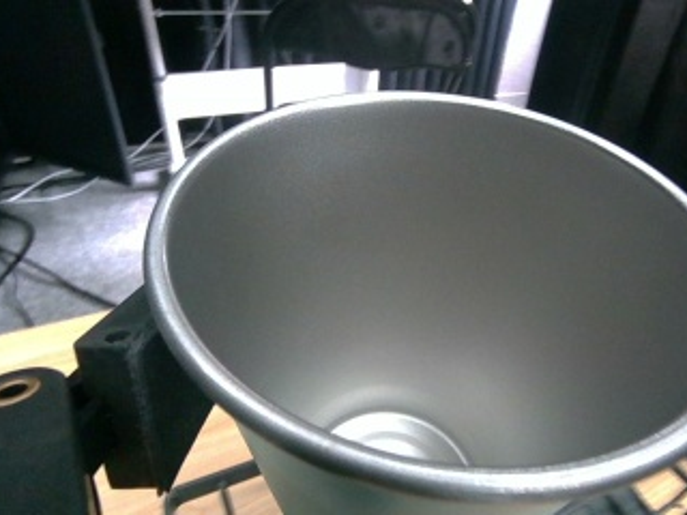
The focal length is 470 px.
Q: How far is pixel <134, 451> from me, looking through this camera?
A: 7.4 centimetres
Q: Which one's further back, pixel <587, 76> or pixel <481, 305>?
A: pixel <587, 76>
Q: In the actual world, pixel <20, 213> is how far from the cup located at <451, 312>?
A: 182.2 centimetres
Q: Need depth of the cup located at <451, 312> from the camera.
A: 14.1 centimetres
Q: Tell me: pixel <20, 213> or pixel <662, 355>, which is nearer the camera?
A: pixel <662, 355>
Q: Is pixel <140, 348> nearer the camera than pixel <413, 355> is? Reply YES or NO.
A: YES
Q: How much distance lies between pixel <140, 348> and pixel <662, 355>, point to point?
A: 8.5 centimetres
Q: Estimate how far pixel <481, 305> lies from pixel <587, 76> in the physical scene.
A: 135.6 centimetres
